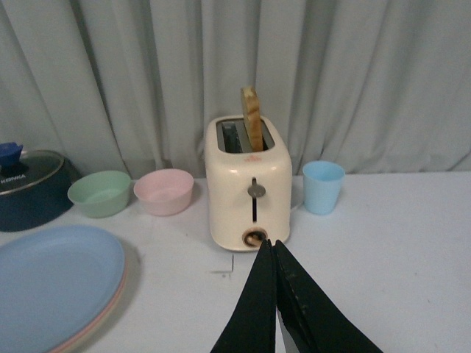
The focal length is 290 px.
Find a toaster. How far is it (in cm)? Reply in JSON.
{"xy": [249, 182], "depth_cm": 40.2}
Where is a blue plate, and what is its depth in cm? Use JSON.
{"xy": [61, 272], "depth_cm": 44.8}
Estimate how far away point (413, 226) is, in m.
0.526
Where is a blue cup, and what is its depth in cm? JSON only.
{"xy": [319, 194], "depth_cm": 52.9}
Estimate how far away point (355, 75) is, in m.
0.521
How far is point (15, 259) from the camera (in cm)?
46.4
